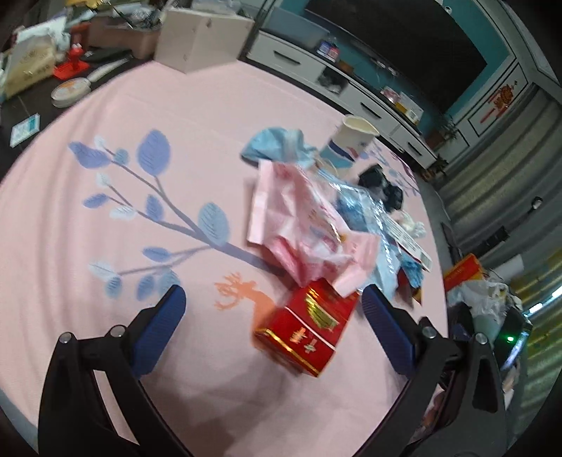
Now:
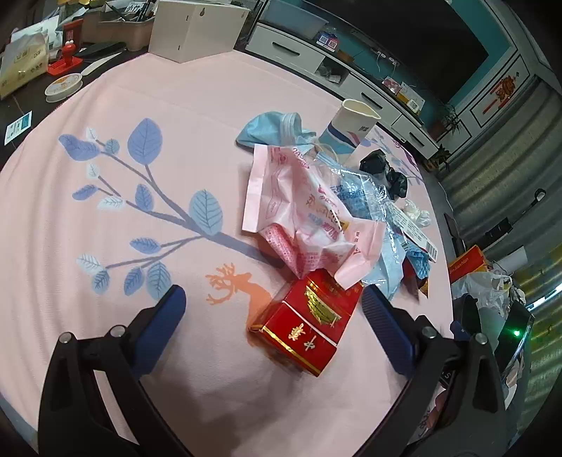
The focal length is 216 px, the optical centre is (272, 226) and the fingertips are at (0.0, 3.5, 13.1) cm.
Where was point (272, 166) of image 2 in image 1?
[277, 181]
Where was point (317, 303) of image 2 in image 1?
[316, 309]
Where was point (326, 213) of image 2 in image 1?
[326, 227]
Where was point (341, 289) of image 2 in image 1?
[339, 296]
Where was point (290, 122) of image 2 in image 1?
[294, 139]
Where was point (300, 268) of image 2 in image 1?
[301, 277]
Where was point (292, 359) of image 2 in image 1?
[293, 360]
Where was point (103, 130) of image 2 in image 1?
[112, 139]
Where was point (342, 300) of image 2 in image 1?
[340, 306]
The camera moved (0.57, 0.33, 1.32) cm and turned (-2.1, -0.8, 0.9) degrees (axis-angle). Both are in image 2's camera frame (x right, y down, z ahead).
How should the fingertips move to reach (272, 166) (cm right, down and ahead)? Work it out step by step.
Same point in image 1: (277, 181)
Lens distortion: small
Corrected for the turn = (277, 181) rotated by (2.1, 0.8, -0.9) degrees = (279, 173)
Shift in x = 279 - 272 = 7 px, too small to triangulate
Depth by eye ~ 17.9 cm
Right of the camera ~ 0.0 cm
Down from the camera ~ -5.2 cm
From the fingertips = (right, down, depth) - fingertips = (0.0, -5.2, 17.9) - (0.0, 3.5, 13.1) = (0.0, -8.7, 4.8) cm
Would closing now pinch that exact spot? no
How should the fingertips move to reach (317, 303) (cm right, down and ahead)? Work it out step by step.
Same point in image 1: (316, 309)
Lens distortion: small
Corrected for the turn = (316, 309) rotated by (2.1, 0.8, -0.9) degrees = (320, 300)
Shift in x = 320 - 317 = 3 px, too small to triangulate
Depth by eye ~ 14.8 cm
Right of the camera ~ 3.2 cm
Down from the camera ~ 5.5 cm
From the fingertips = (right, down, depth) - fingertips = (3.2, 5.5, 14.8) - (0.0, 3.5, 13.1) = (3.2, 2.0, 1.7) cm
Would closing now pinch that exact spot? no
